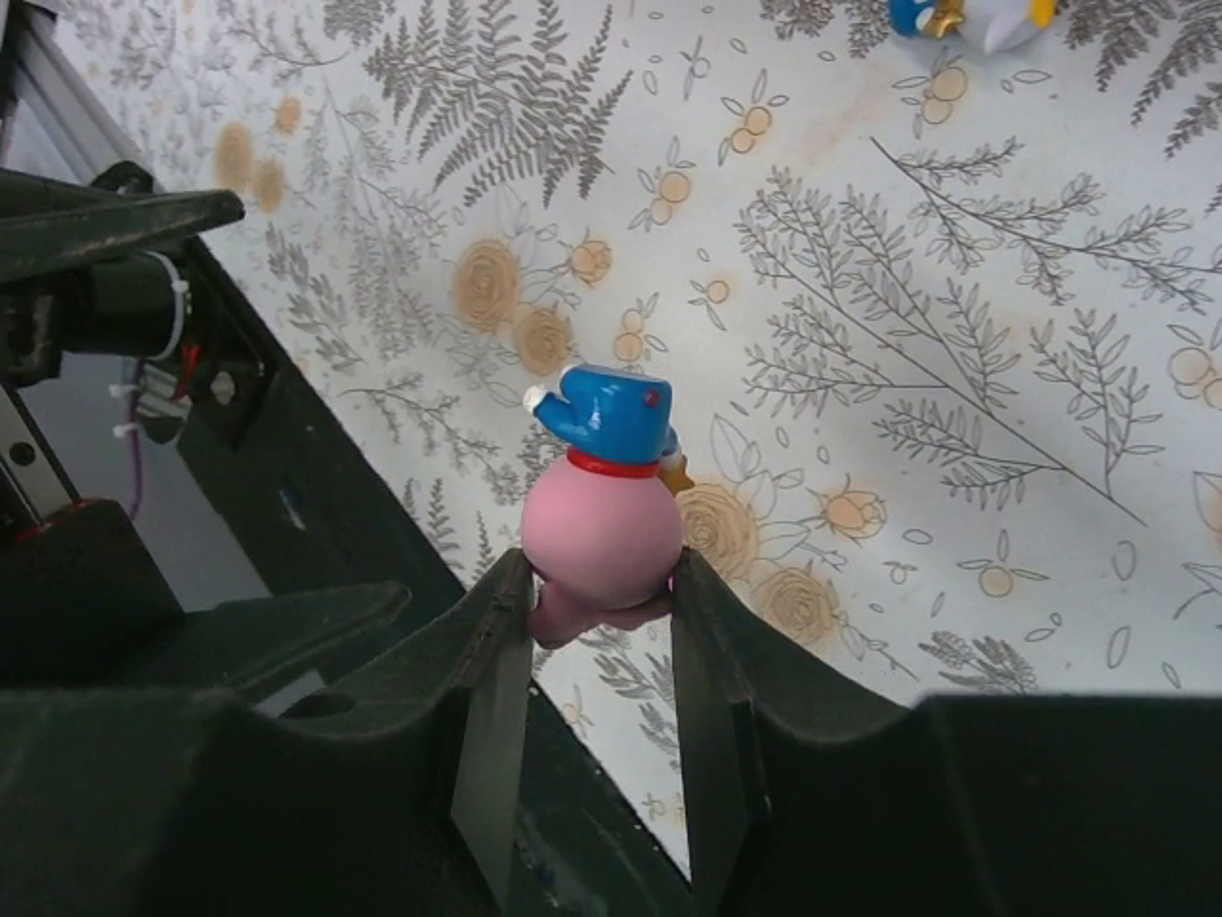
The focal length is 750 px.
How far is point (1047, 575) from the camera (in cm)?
21.7
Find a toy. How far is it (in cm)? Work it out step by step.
Position in the image: (600, 514)
Edge pixels: (604, 624), (608, 370)
Size in the image = √((608 − 604)² + (624 − 370)²) = 254 px
Real size ≈ 4.6 cm
Depth = focal length × real size ÷ size in the image = 750 × 4.6 ÷ 254 = 13.6 cm
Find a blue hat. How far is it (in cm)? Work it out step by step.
Position in the image: (613, 415)
Edge pixels: (541, 400), (668, 428)
Size in the image = √((668 − 541)² + (428 − 400)²) = 130 px
Real size ≈ 2.3 cm
Depth = focal length × real size ÷ size in the image = 750 × 2.3 ÷ 130 = 13.3 cm
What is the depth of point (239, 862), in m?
0.035
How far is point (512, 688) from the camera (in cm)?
9.5
